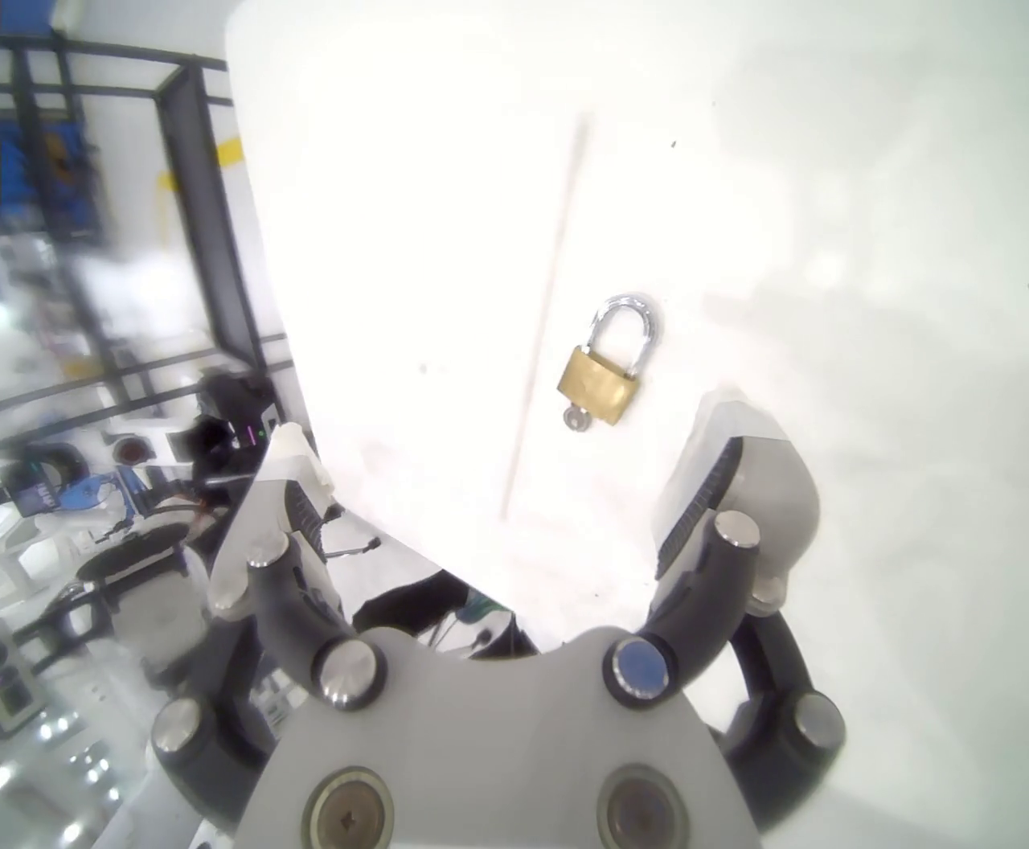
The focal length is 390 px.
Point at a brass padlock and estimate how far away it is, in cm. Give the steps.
Position in the image: (598, 387)
Opposite edges: (574, 349), (636, 377)
Apparent size = √((636 - 574)² + (377 - 349)²) = 68 px
Real size ≈ 4.2 cm
Distance from the camera = focal length · real size / apparent size = 390 · 4.2 / 68 = 24.1 cm
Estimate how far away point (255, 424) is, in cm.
172.2
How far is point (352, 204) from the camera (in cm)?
33.4
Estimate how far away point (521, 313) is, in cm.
26.5
